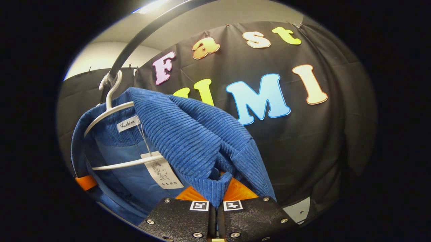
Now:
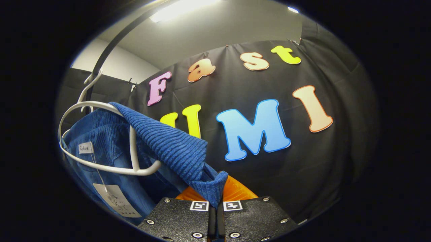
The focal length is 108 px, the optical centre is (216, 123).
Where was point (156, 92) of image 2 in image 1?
[163, 71]
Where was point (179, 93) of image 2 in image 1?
[187, 70]
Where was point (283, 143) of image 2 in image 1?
[284, 110]
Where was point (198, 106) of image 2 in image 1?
[208, 80]
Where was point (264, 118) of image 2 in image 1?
[267, 89]
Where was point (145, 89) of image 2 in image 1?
[150, 70]
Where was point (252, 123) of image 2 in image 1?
[257, 93]
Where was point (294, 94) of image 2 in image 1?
[293, 70]
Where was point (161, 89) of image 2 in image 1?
[168, 68]
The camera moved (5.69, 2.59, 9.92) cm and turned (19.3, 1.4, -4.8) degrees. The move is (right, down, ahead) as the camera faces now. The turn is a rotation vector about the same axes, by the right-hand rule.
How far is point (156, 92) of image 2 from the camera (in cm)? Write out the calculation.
In image 1: (163, 71)
Lens distortion: too large to triangulate
Depth by eye ≈ 81.0 cm
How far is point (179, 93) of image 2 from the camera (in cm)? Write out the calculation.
In image 1: (187, 70)
Lens distortion: too large to triangulate
Depth by eye ≈ 71.5 cm
